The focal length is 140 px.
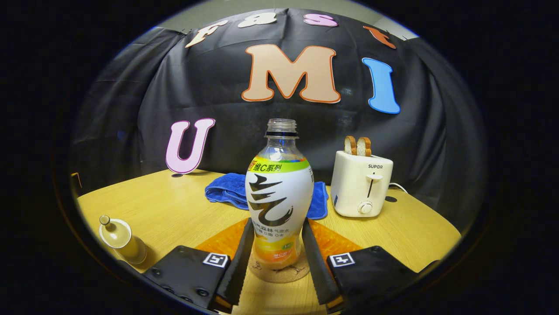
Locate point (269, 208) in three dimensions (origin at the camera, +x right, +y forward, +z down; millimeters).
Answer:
(-8, 99, 41)

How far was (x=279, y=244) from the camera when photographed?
11.2 centimetres

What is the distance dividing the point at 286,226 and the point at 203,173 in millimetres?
611

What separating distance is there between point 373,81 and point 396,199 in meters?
0.521

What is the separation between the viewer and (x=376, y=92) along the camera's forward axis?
0.389 metres

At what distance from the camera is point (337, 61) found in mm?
397

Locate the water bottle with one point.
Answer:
[279,196]

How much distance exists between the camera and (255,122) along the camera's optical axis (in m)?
0.533

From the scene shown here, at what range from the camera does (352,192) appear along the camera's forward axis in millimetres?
281

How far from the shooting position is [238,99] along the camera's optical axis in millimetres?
510

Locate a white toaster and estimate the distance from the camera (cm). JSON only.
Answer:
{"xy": [362, 188], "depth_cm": 26.7}

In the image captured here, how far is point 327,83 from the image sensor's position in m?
0.432

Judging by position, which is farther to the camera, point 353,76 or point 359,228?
point 353,76

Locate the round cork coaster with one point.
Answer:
(279, 274)

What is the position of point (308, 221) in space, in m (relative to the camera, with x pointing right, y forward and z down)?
(0.029, 0.132, 0.071)

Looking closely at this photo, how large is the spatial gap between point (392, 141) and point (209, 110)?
783 mm

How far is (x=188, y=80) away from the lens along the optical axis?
482 millimetres

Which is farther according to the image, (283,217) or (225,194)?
(225,194)

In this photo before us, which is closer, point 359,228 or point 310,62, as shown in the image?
point 359,228

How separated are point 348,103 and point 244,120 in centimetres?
41.7
